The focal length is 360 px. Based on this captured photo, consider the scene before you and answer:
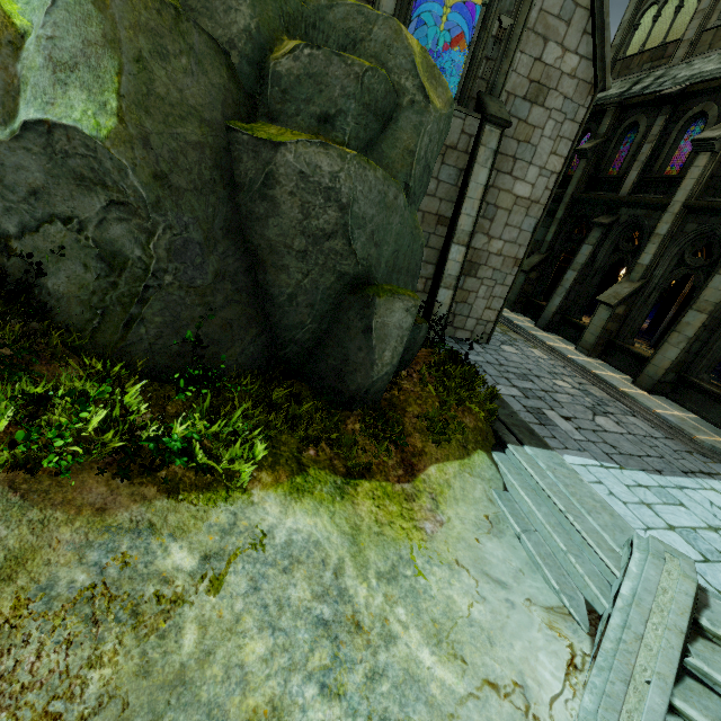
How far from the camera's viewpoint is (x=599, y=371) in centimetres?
1191

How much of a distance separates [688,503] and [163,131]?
401 inches

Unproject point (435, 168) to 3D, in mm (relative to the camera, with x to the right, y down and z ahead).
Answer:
(1913, -4904, 9203)

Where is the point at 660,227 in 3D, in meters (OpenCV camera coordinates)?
(9.86, -4.39, 11.84)

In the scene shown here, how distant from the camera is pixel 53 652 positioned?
2.60 meters

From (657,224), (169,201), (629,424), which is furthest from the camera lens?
(657,224)

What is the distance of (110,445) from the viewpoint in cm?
371

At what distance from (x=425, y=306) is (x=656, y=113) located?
1178 centimetres

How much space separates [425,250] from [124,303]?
752 centimetres

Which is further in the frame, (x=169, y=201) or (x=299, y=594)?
(x=169, y=201)

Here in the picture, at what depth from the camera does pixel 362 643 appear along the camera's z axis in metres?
3.69

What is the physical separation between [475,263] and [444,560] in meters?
8.83

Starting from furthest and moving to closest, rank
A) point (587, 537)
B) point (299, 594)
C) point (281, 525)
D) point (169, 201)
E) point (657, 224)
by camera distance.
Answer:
1. point (657, 224)
2. point (587, 537)
3. point (169, 201)
4. point (281, 525)
5. point (299, 594)

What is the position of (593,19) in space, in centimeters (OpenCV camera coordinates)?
(569, -834, 882)

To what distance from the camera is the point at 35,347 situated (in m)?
4.18

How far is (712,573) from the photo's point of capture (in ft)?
16.3

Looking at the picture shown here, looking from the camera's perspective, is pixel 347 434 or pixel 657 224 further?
pixel 657 224

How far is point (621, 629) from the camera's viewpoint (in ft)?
13.3

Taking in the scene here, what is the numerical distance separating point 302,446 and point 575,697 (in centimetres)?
420

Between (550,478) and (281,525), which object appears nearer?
(281,525)

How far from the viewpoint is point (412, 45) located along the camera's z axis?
630 cm

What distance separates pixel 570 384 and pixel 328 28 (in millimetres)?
10458

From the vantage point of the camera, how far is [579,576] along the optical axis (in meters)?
4.78
